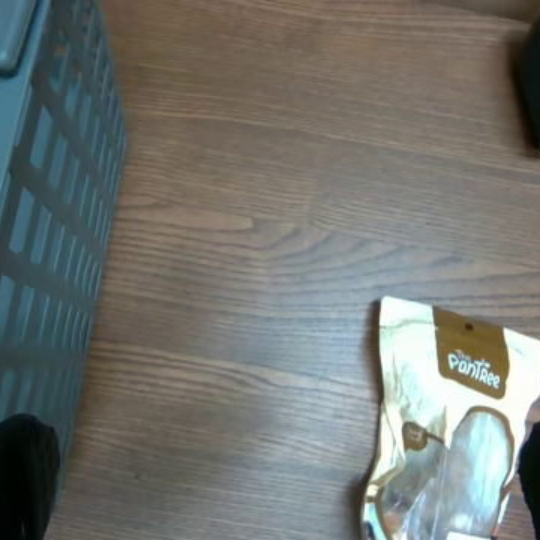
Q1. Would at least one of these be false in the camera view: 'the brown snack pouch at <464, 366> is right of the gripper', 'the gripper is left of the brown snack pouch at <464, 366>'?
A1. No.

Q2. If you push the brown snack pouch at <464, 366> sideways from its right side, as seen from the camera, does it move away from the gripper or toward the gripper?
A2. Toward the gripper.

